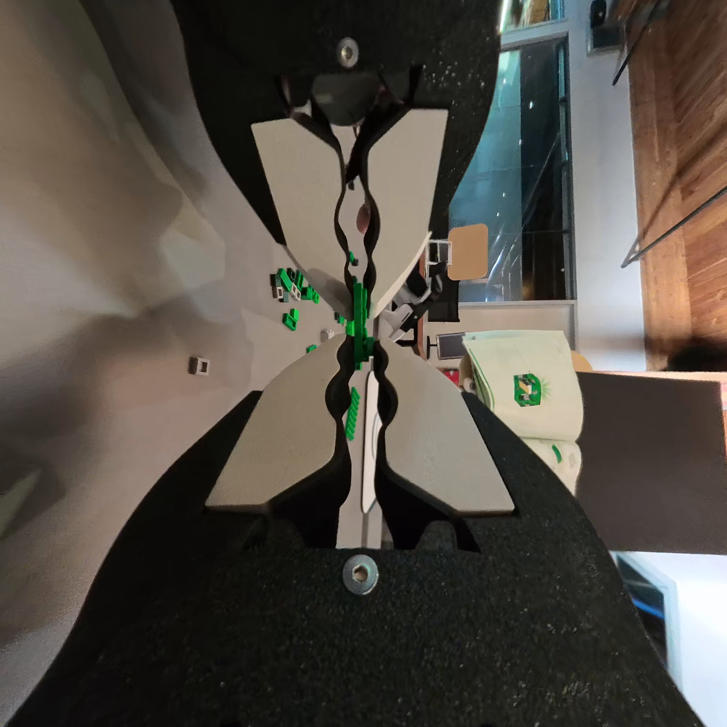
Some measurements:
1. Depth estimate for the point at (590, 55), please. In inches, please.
It's about 154.9 in away.
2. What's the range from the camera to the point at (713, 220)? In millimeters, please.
The depth is 3016 mm.
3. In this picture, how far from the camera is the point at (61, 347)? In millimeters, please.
Estimated at 93 mm.
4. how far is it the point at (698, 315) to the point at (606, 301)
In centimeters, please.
~78.2 cm
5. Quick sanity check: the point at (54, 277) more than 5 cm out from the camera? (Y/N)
Y
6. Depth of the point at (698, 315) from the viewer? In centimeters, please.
About 315.3 cm.
